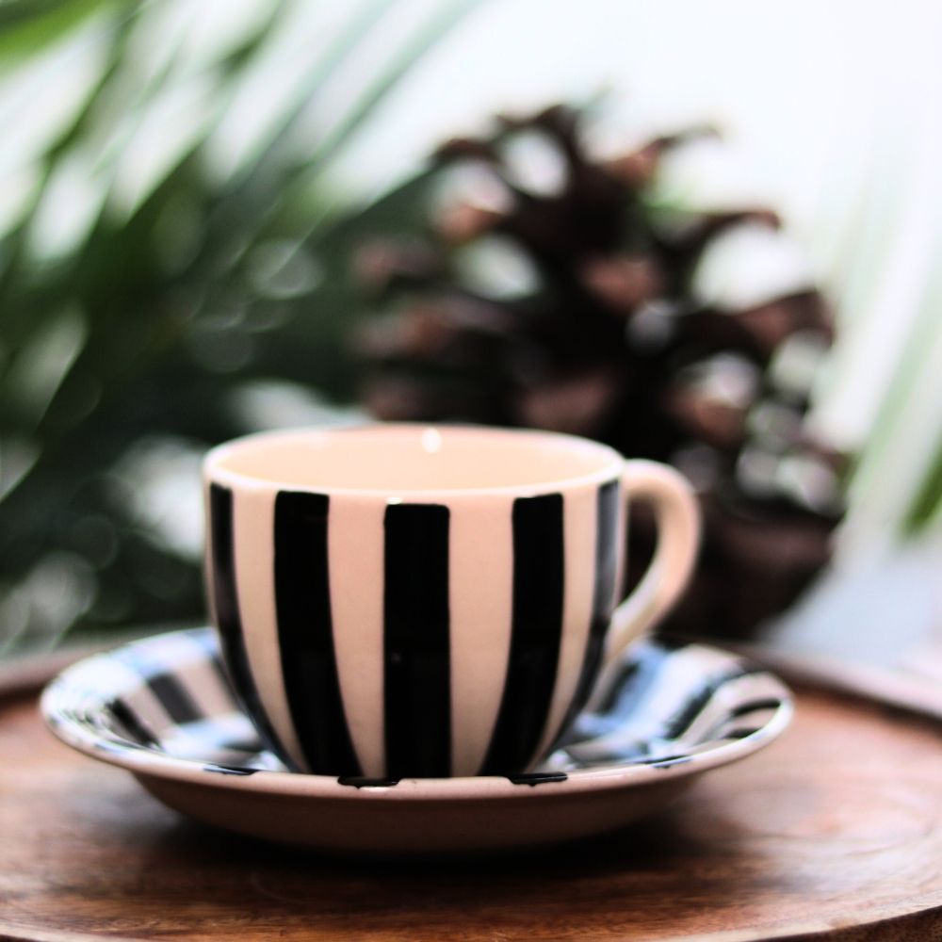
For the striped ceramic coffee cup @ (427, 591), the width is 9.1 cm.
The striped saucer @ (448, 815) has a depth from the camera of 32.8 cm.
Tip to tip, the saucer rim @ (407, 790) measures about 13.0 cm.
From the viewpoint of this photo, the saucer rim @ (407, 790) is 32.4 cm away.
